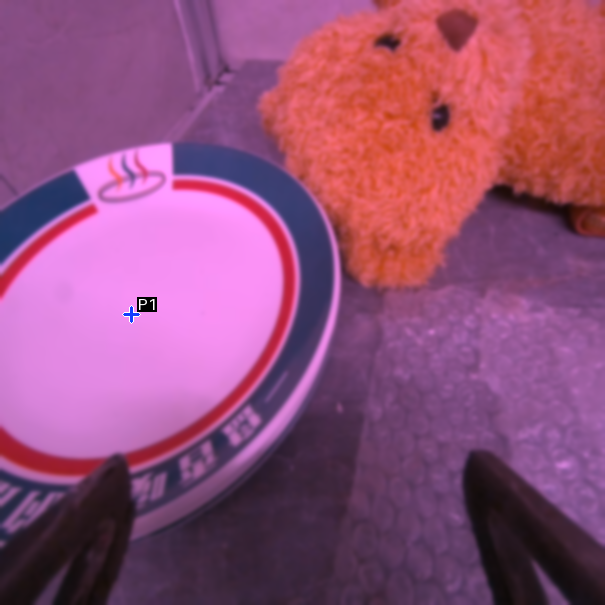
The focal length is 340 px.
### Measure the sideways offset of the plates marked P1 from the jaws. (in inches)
Left by 3 in.

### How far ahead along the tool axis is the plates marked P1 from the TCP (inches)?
4 in.

